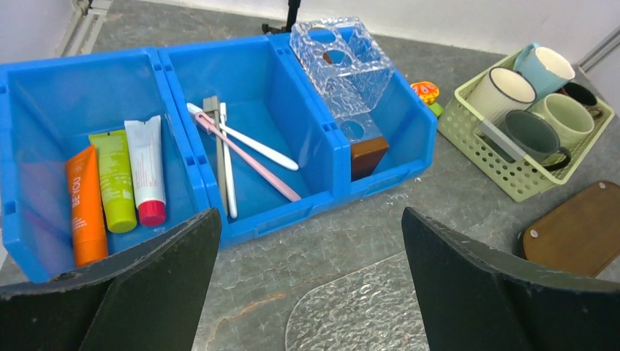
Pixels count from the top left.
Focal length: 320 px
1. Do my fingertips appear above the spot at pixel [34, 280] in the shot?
Yes
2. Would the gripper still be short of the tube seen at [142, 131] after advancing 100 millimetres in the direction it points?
Yes
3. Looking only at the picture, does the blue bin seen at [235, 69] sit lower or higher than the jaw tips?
Higher
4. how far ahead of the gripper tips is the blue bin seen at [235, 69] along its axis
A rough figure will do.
Approx. 317 millimetres
